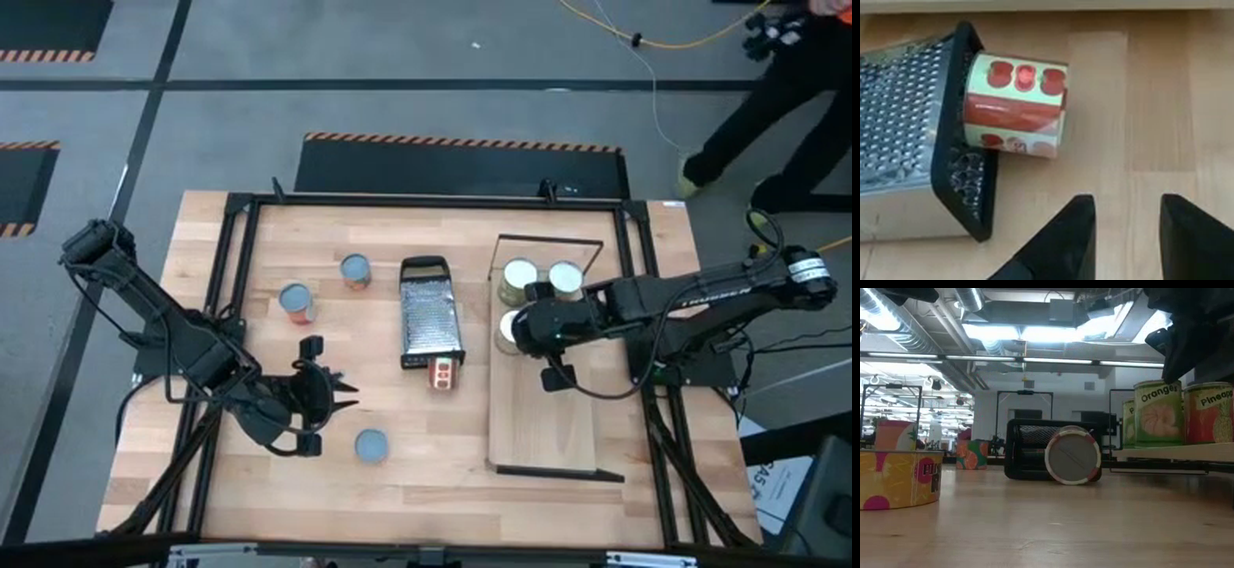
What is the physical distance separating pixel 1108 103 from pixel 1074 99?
0.03m

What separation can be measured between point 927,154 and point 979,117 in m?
0.04

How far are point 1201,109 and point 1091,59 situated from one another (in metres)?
0.10

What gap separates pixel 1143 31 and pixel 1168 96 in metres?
0.07

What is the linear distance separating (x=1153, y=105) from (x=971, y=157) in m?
0.14

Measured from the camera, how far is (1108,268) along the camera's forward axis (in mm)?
295

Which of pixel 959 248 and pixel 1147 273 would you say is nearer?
pixel 1147 273

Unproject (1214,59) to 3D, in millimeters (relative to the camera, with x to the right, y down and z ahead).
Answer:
(127, -61, 368)

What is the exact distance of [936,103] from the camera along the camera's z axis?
0.29 meters

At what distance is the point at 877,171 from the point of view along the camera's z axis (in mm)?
276

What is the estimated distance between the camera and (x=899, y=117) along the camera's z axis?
11.57 inches

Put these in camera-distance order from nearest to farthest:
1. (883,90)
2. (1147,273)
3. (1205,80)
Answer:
(1147,273) < (883,90) < (1205,80)

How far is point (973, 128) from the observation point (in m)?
0.31

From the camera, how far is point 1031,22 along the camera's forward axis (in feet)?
1.39

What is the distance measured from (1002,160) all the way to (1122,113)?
0.09m

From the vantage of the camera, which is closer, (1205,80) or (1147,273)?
(1147,273)

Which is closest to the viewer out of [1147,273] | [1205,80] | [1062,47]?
[1147,273]

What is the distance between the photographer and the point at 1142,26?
39.9 centimetres

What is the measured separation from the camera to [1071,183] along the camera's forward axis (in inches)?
13.05

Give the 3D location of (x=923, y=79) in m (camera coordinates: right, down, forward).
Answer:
(-0.074, -0.037, 0.305)

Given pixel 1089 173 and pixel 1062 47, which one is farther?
pixel 1062 47

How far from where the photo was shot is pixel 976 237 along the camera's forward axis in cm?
30.7

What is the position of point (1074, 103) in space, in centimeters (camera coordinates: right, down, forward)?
(2.1, -2.7, 36.7)
